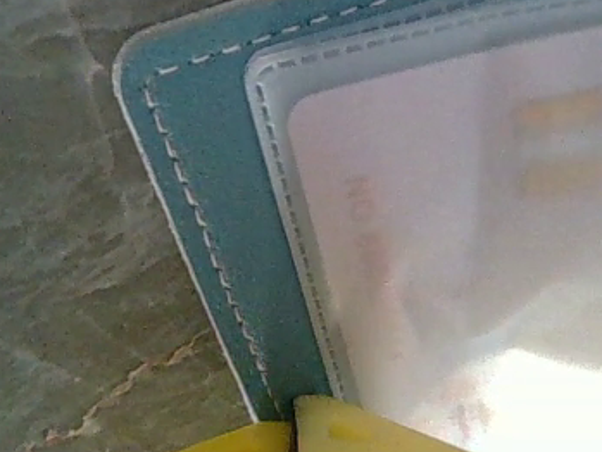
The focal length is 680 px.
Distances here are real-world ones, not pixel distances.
Measured point to point, pixel (35,194) and pixel (28,268) are 1 centimeter apart.
The depth of pixel (428,354) is 9 centimeters.
Pixel (461,273) and pixel (62,194) sit about 5 centimeters from each other.
